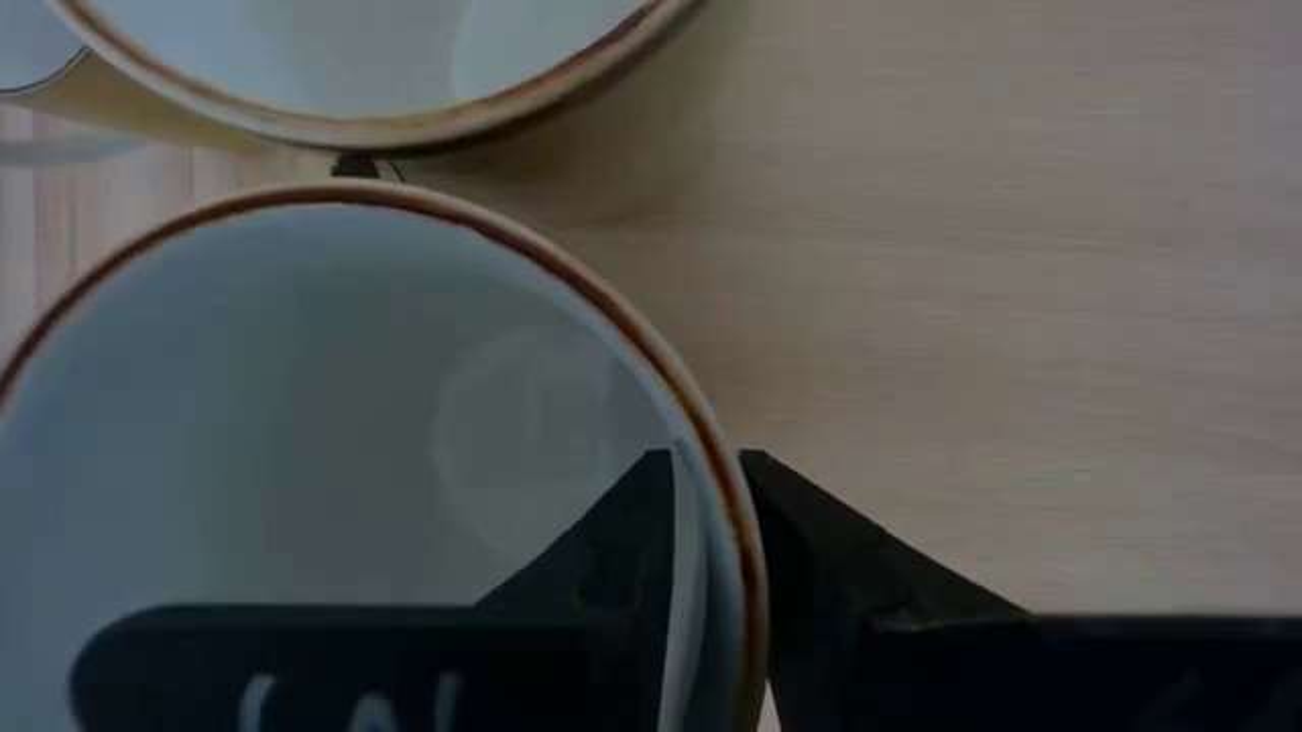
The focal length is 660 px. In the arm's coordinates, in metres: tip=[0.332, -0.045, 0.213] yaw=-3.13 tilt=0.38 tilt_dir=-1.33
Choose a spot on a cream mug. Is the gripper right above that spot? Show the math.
Cream mug: at (306, 468)
Spot straight below the gripper: (717, 487)
Offset right in the picture ≈ -0.083 m
Offset up in the picture ≈ 0.001 m
Picture right, in the arm's axes = (cos(yaw), sin(yaw)) = (cos(-3.13), sin(-3.13)) = (-1.000, -0.012)
Picture up, in the arm's axes = (-sin(yaw), cos(yaw)) = (0.012, -1.000)
Move = offset right × picture right + offset up × picture up = -0.083 × (-1.000, -0.012) + 0.001 × (0.012, -1.000) = (0.083, 0.000) m
New position = tip + move = (0.332, -0.045) + (0.083, 0.000) = (0.415, -0.045) m
Length of the move = √(0.083² + 0.000²) = 0.083 m
Lined up (within 0.02 m)? 0.083 ≥ 0.02, so no
